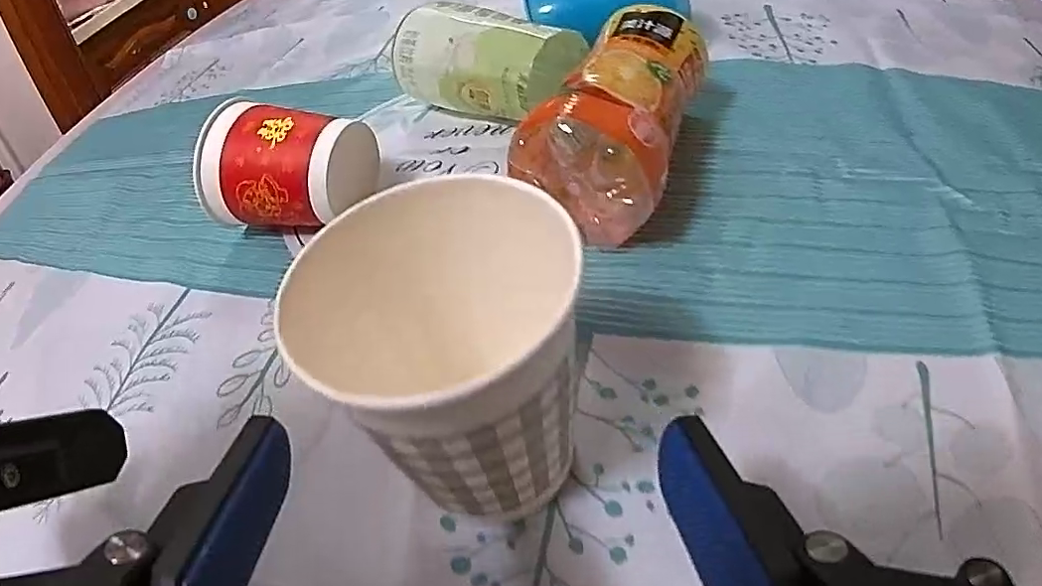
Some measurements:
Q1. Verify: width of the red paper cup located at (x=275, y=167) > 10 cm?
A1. No.

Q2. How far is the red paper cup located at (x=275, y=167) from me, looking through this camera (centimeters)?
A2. 27.2

